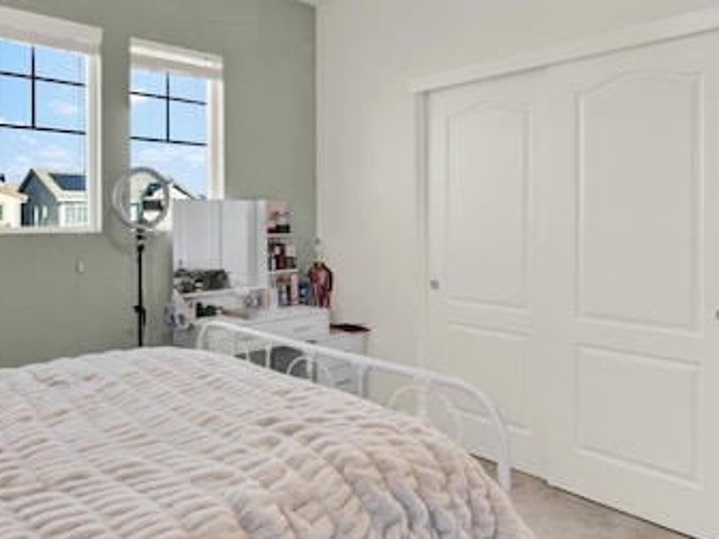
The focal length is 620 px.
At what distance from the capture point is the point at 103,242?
3.02 metres

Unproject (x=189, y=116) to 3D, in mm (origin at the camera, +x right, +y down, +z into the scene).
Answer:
(-966, -870, 3381)

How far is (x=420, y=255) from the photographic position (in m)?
3.51

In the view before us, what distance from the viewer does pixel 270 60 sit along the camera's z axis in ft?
12.1

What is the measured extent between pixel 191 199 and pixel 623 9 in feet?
7.45

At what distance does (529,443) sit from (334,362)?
115cm

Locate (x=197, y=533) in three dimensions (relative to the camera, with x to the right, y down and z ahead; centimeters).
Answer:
(-26, 41, 100)

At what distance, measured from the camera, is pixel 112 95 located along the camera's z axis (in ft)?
9.81

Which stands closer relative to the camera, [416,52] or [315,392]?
[315,392]

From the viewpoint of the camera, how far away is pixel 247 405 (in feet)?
5.18

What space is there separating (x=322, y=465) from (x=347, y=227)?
2.69m

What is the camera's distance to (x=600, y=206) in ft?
8.90

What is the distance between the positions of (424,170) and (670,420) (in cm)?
171

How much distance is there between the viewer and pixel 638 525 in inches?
105

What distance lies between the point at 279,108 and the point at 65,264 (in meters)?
1.59

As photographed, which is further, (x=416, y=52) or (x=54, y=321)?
(x=416, y=52)

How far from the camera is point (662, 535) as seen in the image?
2572mm

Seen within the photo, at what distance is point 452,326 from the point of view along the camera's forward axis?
3.40 metres

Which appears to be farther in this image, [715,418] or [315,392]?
[715,418]

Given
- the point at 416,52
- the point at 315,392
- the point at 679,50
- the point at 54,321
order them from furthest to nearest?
the point at 416,52
the point at 54,321
the point at 679,50
the point at 315,392

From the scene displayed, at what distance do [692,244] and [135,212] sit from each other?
2.51m

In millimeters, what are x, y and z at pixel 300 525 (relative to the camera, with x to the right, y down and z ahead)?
(-104, 436, 1102)

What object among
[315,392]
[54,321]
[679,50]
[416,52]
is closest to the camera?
[315,392]
